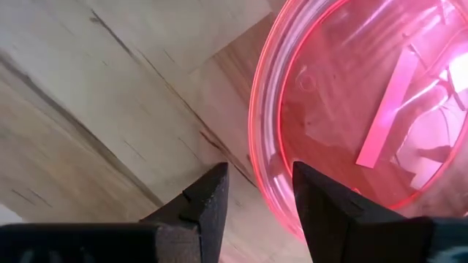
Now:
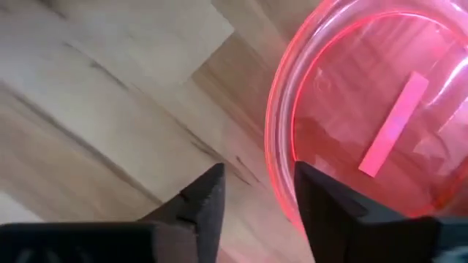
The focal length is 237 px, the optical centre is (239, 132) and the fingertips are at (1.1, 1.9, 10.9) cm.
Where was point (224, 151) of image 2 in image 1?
[235, 148]
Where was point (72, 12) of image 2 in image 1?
out of view
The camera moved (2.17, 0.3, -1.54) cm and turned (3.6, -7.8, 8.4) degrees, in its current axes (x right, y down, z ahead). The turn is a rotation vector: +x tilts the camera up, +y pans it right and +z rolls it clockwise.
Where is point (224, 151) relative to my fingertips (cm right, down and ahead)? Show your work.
In image 1: (235, 148)
Lens distortion: small
Without the rotation = (235, 148) rotated by (-3.6, 7.8, -8.4) degrees = (271, 161)
Shift in x = 271 - 224 = 47 px
Pixels from centre = 271 - 239 = 32 px
Depth = (focal length * move right - pixels from centre * move ahead) / shift = (237 * 2.17 - 32 * (-1.54)) / 47 = (514.29 - (-49.28)) / 47 = 563.57 / 47 = 12.0 cm
Right of the camera = (x - centre x) * depth / focal length = (224 - 239) * 12.0 / 237 = -0.8 cm
Down from the camera = (y - centre y) * depth / focal length = (151 - 132) * 12.0 / 237 = 1.0 cm
From the fingertips = (right, down, depth) - fingertips = (-0.8, 1.0, 12.0) - (1.1, 1.9, 10.9) = (-1.9, -0.9, 1.1) cm
If I closed now, would that point be between the fingertips? maybe
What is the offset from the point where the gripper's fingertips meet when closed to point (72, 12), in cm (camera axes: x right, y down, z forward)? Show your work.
In image 1: out of view, so can't triangulate
Estimated depth ≈ 10.3 cm
Right of the camera = (x - centre x) * depth / focal length = (72 - 239) * 10.3 / 237 = -7.3 cm
Down from the camera = (y - centre y) * depth / focal length = (12 - 132) * 10.3 / 237 = -5.2 cm
From the fingertips = (right, down, depth) - fingertips = (-7.3, -5.2, 10.3) - (1.1, 1.9, 10.9) = (-8.4, -7.1, -0.6) cm
If I closed now, would that point be between the fingertips? no
